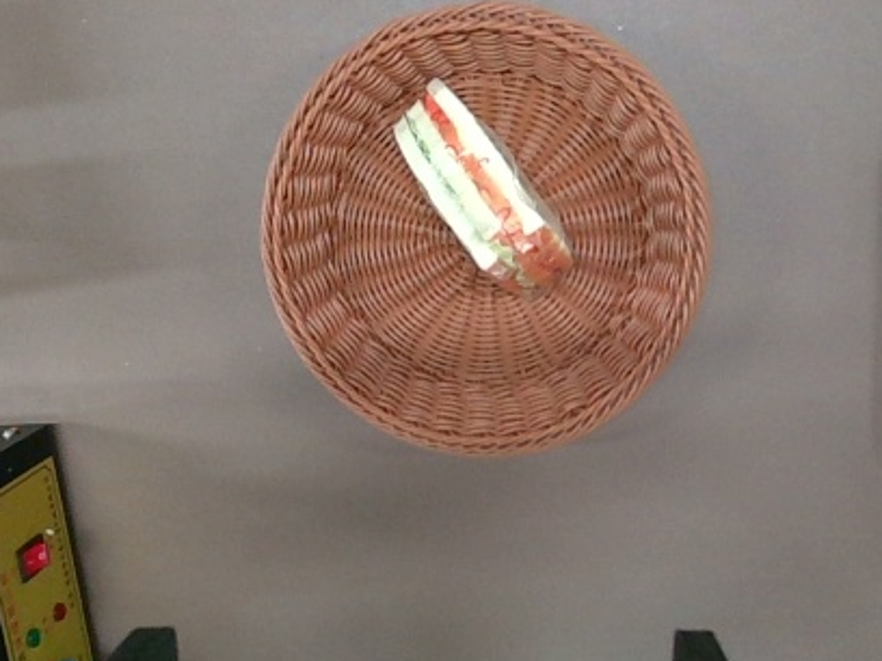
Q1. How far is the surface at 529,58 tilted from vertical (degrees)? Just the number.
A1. 30

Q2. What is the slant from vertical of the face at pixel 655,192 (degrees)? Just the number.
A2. 32

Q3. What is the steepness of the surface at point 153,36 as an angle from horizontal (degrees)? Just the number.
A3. 0

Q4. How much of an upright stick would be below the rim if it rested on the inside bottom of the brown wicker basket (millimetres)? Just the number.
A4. 45

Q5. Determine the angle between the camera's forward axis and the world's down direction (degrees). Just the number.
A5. 13

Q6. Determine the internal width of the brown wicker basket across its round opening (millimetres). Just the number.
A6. 274

